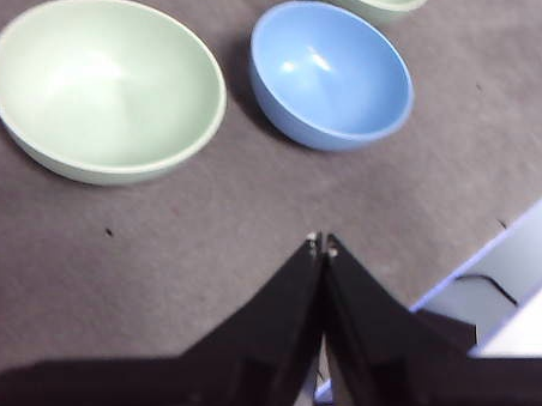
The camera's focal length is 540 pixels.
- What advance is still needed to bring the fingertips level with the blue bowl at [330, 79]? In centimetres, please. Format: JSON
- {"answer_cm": 36.4}
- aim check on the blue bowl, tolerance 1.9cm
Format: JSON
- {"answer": false}
